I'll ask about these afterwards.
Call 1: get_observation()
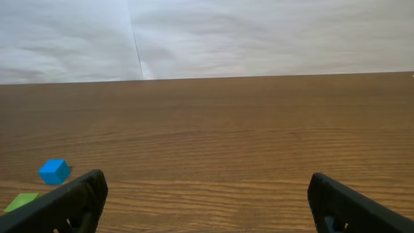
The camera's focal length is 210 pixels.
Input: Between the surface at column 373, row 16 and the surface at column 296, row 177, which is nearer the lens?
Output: the surface at column 296, row 177
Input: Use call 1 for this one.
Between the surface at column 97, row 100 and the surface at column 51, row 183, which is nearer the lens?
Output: the surface at column 51, row 183
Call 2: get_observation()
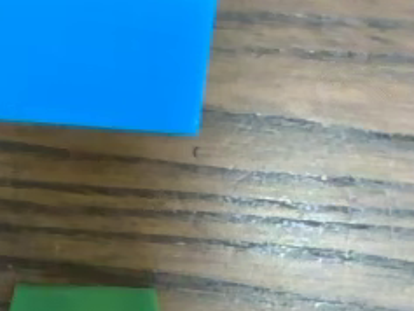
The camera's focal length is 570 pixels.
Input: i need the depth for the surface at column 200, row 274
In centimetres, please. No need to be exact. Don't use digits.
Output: ten centimetres
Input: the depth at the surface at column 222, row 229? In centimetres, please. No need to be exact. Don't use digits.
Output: ten centimetres
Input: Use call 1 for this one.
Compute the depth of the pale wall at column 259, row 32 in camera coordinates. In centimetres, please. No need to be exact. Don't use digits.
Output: fifty-five centimetres
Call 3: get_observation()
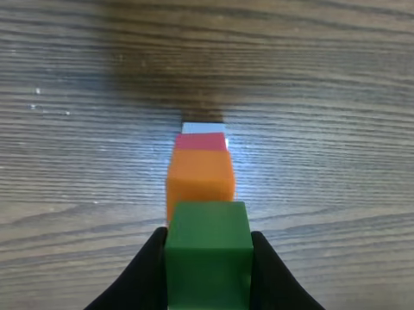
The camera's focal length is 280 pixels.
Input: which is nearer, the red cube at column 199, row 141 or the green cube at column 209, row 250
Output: the green cube
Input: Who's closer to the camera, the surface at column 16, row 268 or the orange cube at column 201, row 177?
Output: the orange cube at column 201, row 177
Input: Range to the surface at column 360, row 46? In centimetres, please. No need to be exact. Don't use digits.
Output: sixteen centimetres
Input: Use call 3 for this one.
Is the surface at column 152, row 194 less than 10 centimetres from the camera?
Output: no
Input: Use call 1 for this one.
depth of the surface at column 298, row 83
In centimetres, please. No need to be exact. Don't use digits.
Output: fifty-seven centimetres
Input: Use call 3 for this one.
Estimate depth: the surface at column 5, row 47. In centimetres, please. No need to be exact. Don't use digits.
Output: fifteen centimetres
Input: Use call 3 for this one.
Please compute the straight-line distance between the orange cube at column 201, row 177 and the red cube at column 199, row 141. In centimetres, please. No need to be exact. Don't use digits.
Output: three centimetres
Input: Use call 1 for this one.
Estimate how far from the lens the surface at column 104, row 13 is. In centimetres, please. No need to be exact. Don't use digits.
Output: fifty-four centimetres
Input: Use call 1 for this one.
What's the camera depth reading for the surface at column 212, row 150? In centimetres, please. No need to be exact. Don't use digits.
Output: thirty-seven centimetres
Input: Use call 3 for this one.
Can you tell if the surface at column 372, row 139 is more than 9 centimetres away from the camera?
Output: yes
